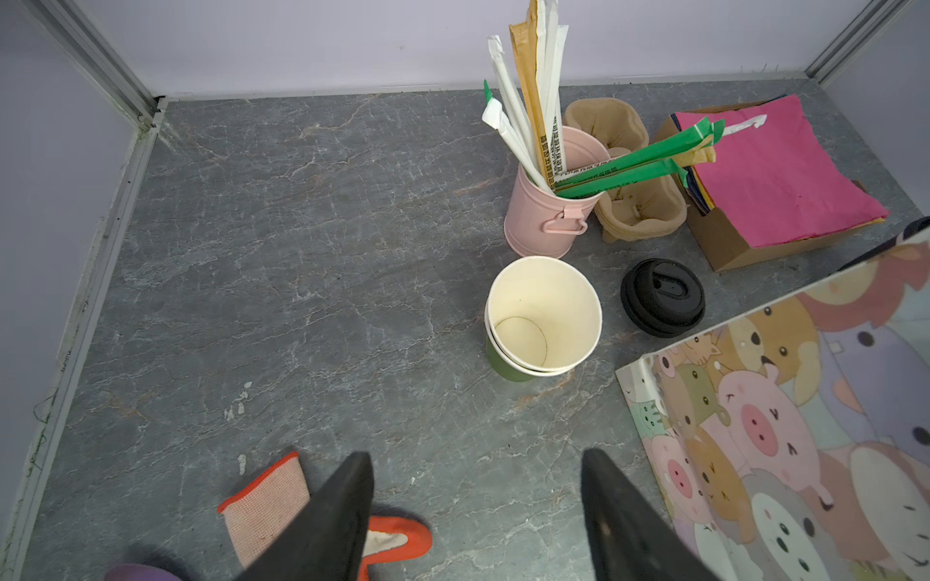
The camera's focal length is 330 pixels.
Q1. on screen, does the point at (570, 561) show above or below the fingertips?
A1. Below.

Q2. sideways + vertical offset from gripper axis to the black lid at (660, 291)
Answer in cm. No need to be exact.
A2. 22 centimeters right and 8 centimeters down.

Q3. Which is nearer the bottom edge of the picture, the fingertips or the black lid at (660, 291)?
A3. The fingertips.

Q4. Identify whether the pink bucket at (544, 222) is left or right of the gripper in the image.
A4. Right.

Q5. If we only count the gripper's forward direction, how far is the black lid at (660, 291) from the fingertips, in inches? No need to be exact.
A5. 10 inches.

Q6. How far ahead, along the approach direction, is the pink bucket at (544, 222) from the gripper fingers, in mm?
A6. 273 millimeters.

